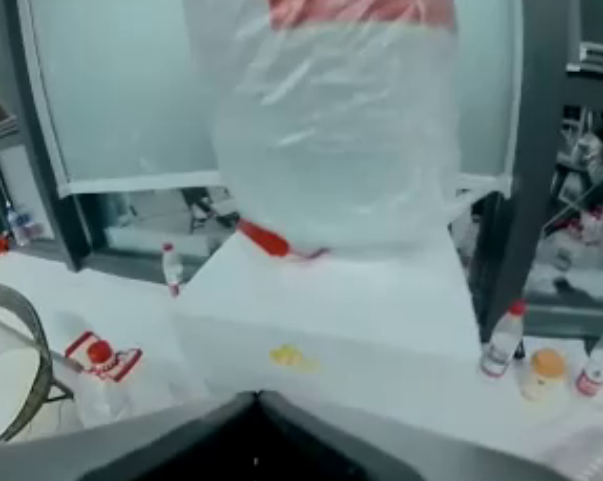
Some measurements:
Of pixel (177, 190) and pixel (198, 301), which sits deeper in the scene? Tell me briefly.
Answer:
Seen from the camera, of pixel (177, 190) and pixel (198, 301) the further one is pixel (177, 190).
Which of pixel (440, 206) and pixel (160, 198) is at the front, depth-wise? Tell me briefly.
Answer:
Of pixel (440, 206) and pixel (160, 198), the one in front from the camera's view is pixel (440, 206).
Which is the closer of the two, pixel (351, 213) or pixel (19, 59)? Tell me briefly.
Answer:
Weighing pixel (351, 213) against pixel (19, 59) for camera distance, the nearer is pixel (351, 213).
